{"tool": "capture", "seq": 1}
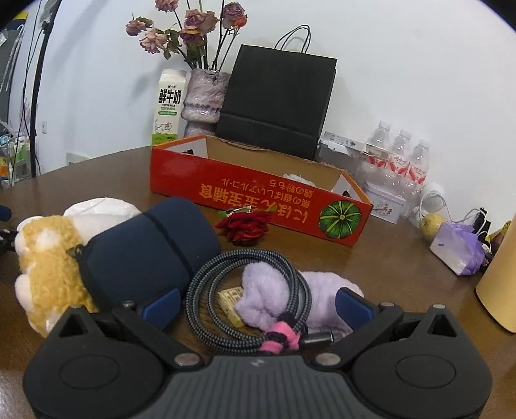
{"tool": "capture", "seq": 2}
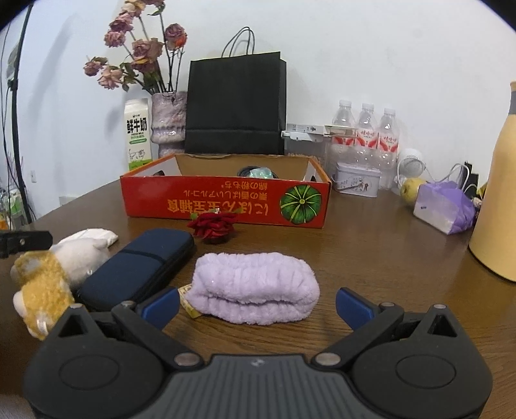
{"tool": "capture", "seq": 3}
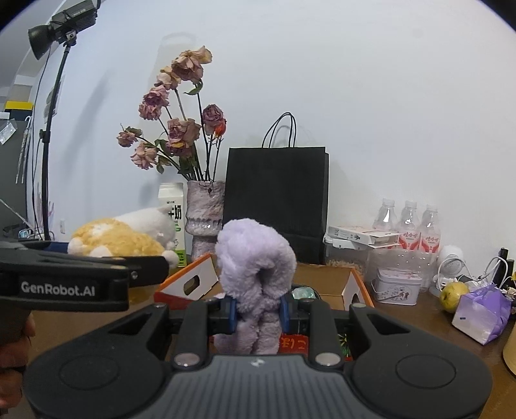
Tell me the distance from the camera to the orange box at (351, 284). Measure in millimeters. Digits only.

453

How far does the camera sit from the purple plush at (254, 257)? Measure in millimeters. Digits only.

104

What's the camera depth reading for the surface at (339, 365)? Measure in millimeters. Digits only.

53

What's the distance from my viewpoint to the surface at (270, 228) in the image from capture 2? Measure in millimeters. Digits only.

342

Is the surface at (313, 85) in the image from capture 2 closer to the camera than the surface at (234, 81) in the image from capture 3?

yes

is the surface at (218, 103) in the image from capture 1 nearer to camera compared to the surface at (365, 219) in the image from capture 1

no

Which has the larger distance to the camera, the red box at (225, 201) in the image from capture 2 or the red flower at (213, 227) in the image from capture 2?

red box

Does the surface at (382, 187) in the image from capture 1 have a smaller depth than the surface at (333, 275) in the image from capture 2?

no

